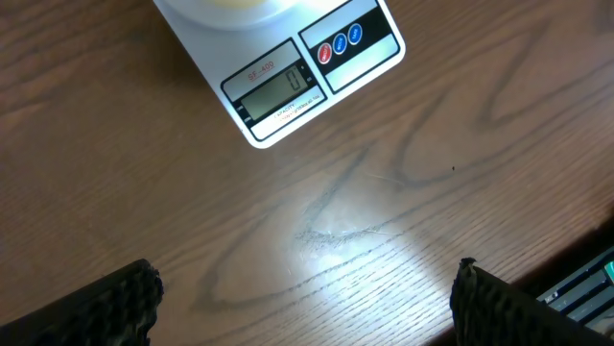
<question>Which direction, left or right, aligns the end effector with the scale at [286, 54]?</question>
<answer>Hmm, left.</answer>
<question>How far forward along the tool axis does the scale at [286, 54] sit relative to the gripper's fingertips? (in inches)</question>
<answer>I'd say 7.4 in.</answer>
